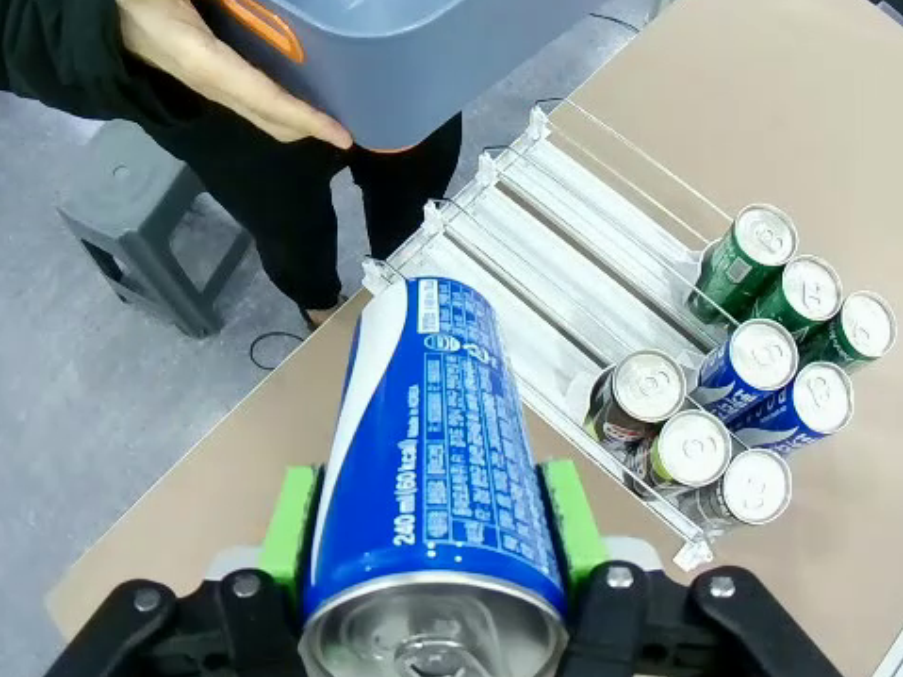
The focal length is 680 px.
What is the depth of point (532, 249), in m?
0.614
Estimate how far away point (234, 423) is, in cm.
56.6
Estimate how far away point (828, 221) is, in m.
0.617
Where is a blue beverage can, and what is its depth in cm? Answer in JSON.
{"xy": [434, 596], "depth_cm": 9.8}
